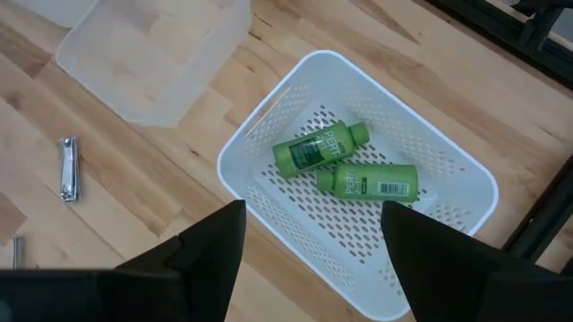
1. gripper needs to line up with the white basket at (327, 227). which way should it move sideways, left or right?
right
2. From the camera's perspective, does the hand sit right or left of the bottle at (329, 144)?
left
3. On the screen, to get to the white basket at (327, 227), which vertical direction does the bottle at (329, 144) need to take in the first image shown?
down
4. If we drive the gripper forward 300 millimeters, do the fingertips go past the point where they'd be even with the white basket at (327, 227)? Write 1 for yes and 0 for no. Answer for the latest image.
1
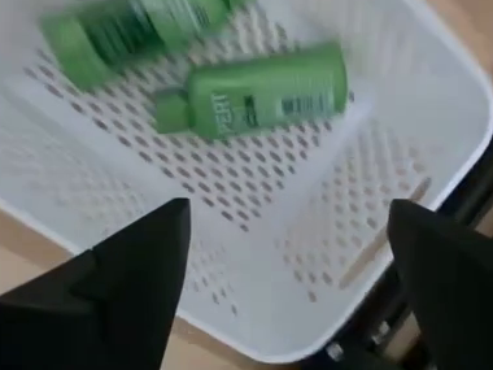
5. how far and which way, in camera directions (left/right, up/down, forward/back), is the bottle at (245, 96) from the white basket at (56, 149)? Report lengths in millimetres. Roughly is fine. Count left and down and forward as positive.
(-89, -26, +8)
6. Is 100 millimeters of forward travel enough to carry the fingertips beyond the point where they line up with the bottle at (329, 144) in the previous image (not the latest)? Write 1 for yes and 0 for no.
0
